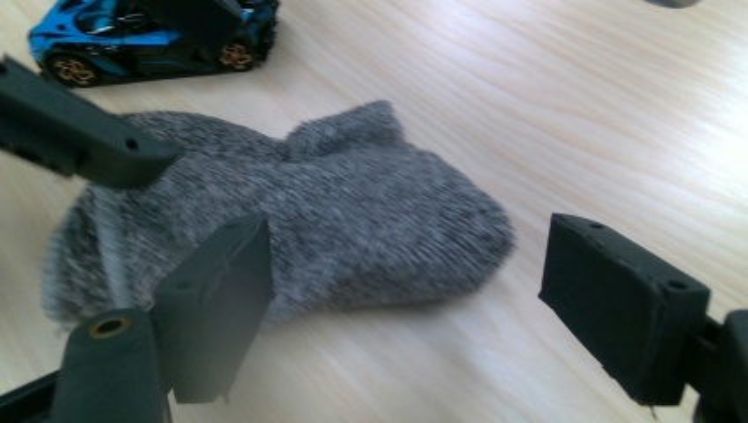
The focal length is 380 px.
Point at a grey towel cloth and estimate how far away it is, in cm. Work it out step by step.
Position in the image: (390, 235)
Edges: (60, 226), (497, 206)
Apparent span = sqrt((497 - 60)**2 + (226 - 206)**2) = 437 px
Actual span ~ 13.5 cm
Distance = focal length * actual span / apparent span = 380 * 13.5 / 437 = 11.7 cm
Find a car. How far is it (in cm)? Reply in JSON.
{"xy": [99, 43], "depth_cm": 20.3}
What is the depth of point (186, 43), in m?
0.21
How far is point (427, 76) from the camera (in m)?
0.22
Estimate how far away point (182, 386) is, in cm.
6.4
